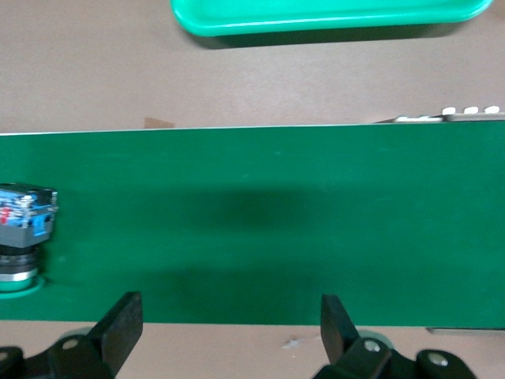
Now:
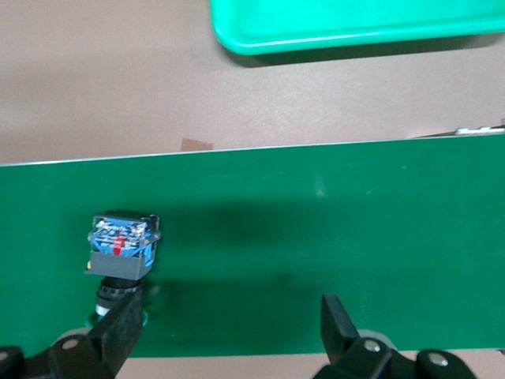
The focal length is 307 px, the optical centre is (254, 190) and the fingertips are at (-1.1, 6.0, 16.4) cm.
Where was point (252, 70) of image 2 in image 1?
[213, 52]
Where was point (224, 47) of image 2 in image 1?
[183, 28]
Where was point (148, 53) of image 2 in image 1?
[111, 31]
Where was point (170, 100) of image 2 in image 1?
[133, 79]
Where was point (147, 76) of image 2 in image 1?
[110, 55]
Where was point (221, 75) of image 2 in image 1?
[183, 56]
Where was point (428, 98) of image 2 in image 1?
[384, 85]
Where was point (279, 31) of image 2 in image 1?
[240, 14]
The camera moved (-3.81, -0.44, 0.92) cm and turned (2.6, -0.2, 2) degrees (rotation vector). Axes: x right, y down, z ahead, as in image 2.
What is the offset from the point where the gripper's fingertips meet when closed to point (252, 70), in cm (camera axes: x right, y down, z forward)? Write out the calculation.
Same point in image 1: (213, 52)
Lens distortion: small
With the camera's turn undone = (213, 52) rotated by (-2.6, 0.2, -2) degrees = (210, 70)
Disparity in x = 210 - 252 = -42 px
Pixels from centre = 210 - 254 = -44 px
Depth = (focal length · move right - pixels from centre · move ahead) / disparity = (307 · (-3.81) - (-44) · 0.92) / (-42) = (-1169.67 - (-40.48)) / (-42) = -1129.19 / (-42) = 26.9 cm
Right of the camera = (x - centre x) · depth / focal length = (252 - 254) · 26.9 / 307 = -0.2 cm
Down from the camera = (y - centre y) · depth / focal length = (70 - 190) · 26.9 / 307 = -10.5 cm
Offset = (right, down, depth) - fingertips = (-0.2, -10.5, 26.9) - (-1.1, 6.0, 16.4) = (0.9, -16.5, 10.5) cm
Would the fingertips close on that exact spot? no
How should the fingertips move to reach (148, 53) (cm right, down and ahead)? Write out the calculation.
Same point in image 1: (111, 31)
Lens distortion: small
With the camera's turn undone = (111, 31) rotated by (-2.6, 0.2, -2) degrees = (110, 53)
Disparity in x = 110 - 148 = -38 px
Pixels from centre = 110 - 254 = -144 px
Depth = (focal length · move right - pixels from centre · move ahead) / disparity = (307 · (-3.81) - (-144) · 0.92) / (-38) = (-1169.67 - (-132.48)) / (-38) = -1037.19 / (-38) = 27.3 cm
Right of the camera ≈ -9.6 cm
Down from the camera ≈ -12.4 cm
Offset = (right, down, depth) - fingertips = (-9.6, -12.4, 27.3) - (-1.1, 6.0, 16.4) = (-8.5, -18.4, 10.9) cm
Would the fingertips close on that exact spot? no
